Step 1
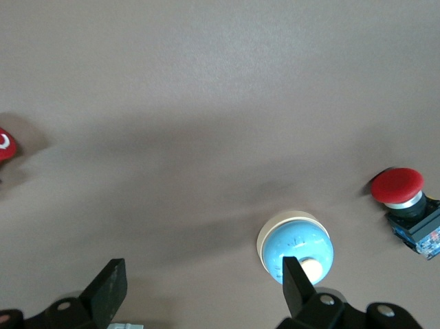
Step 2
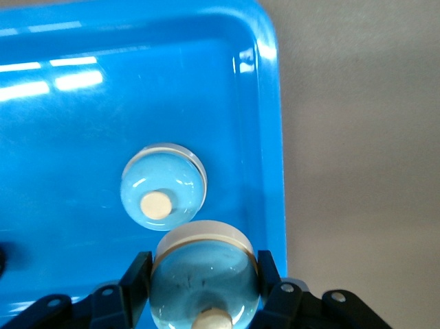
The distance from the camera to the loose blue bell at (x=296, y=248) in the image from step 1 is 0.207 meters.
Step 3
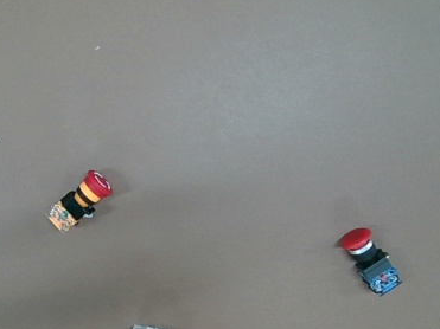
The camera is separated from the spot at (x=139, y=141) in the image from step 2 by 0.202 meters.
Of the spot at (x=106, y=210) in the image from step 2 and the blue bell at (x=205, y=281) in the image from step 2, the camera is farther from the spot at (x=106, y=210) in the image from step 2.
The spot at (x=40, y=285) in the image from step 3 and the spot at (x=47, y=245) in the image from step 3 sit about 0.054 meters from each other.
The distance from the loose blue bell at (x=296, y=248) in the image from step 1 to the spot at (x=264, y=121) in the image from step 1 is 0.103 meters.
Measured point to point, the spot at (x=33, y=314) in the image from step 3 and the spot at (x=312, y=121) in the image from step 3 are 0.422 meters apart.
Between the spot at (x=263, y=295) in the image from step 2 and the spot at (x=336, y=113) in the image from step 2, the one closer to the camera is the spot at (x=263, y=295) in the image from step 2.
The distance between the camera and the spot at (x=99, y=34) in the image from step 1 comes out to 0.186 meters.
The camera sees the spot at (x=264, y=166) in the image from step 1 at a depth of 0.221 meters.
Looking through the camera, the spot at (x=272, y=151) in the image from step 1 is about 0.218 meters away.
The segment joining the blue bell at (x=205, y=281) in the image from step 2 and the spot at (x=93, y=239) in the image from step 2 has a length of 0.148 meters.
